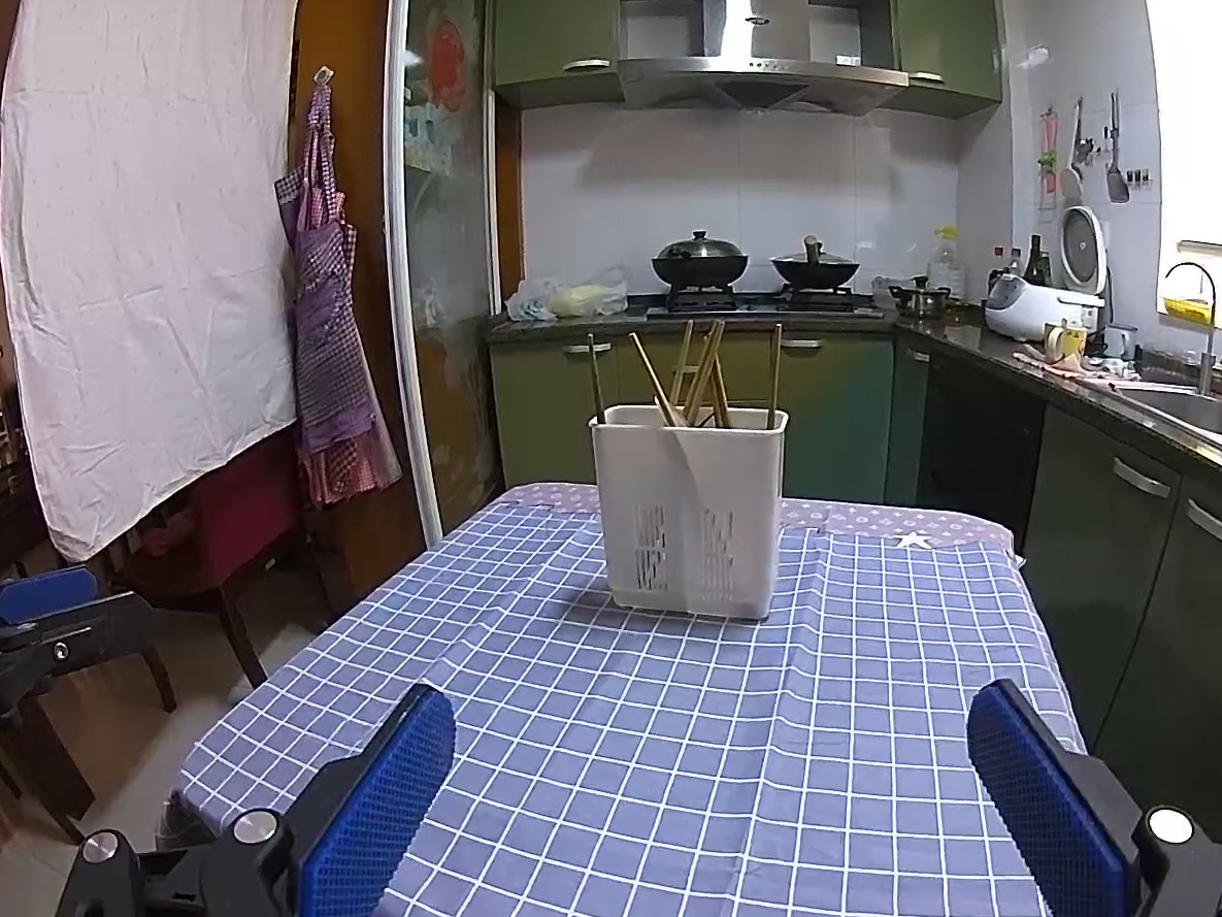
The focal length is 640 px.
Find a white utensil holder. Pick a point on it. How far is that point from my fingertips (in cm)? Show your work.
Where the fingertips would meet: at (708, 694), depth ≈ 12.9 cm
White utensil holder: at (688, 501), depth ≈ 47.4 cm
Ahead = object depth - fingertip depth = 47.4 - 12.9 = 34.5 cm
Right of the fingertips ≈ -1.2 cm
Down from the fingertips ≈ -4.9 cm
Straight-line distance = √(ahead² + right² + down²) = √(34.5² + (-1.2)² + (-4.9)²) = 34.9 cm
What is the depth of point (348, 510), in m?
1.494
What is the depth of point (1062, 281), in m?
1.670
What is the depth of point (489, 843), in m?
0.300
